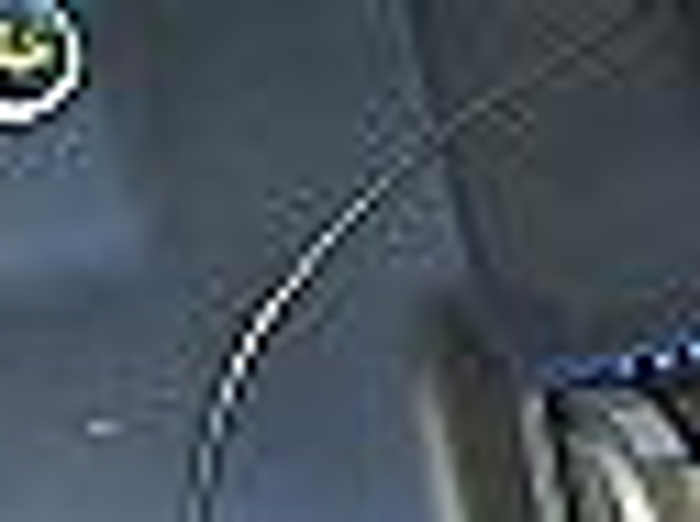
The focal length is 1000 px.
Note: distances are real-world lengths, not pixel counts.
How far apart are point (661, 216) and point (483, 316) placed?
0.123 m

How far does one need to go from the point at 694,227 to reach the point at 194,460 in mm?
272

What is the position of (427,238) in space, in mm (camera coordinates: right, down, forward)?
(34, -9, 437)

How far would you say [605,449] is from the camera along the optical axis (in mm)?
354

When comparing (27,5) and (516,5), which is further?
(516,5)

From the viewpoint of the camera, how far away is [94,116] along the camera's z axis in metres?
0.428

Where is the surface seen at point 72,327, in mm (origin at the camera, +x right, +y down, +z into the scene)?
(-110, 27, 401)

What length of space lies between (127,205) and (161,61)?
67mm

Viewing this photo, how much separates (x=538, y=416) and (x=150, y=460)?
0.154m

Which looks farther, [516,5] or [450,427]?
[516,5]

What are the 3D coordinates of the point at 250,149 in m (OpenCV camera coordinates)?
(-0.042, -0.047, 0.436)

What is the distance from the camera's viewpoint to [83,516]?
1.248 ft

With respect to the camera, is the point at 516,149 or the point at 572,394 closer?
the point at 572,394

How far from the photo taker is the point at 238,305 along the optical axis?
41.5cm

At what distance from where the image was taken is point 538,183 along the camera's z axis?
1.606 feet

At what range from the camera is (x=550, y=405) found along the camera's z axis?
39.1cm

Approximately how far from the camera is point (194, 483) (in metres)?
0.390

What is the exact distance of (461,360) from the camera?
41.2cm

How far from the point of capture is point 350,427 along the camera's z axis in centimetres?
40.5

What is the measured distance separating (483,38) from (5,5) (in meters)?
0.229

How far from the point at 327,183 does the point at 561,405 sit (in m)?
0.139
